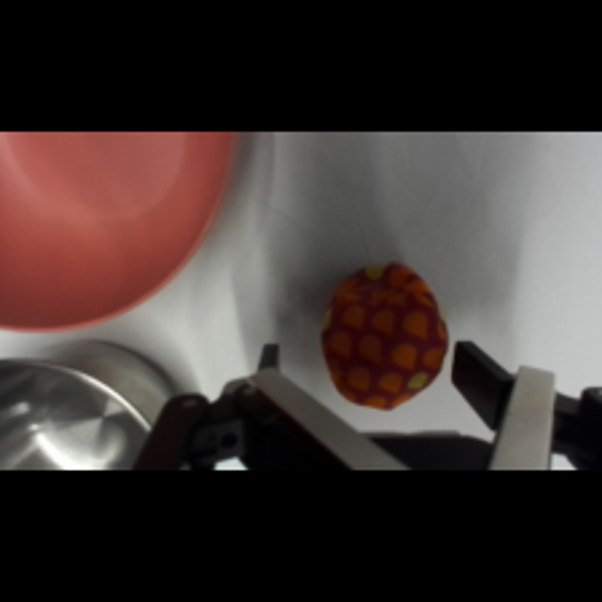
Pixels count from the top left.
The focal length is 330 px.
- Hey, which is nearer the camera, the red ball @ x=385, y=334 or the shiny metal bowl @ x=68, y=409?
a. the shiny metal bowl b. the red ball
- b. the red ball
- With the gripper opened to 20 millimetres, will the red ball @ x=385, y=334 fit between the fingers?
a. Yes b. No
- b. No
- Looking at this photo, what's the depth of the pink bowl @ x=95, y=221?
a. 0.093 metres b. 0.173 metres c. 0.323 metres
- b. 0.173 metres
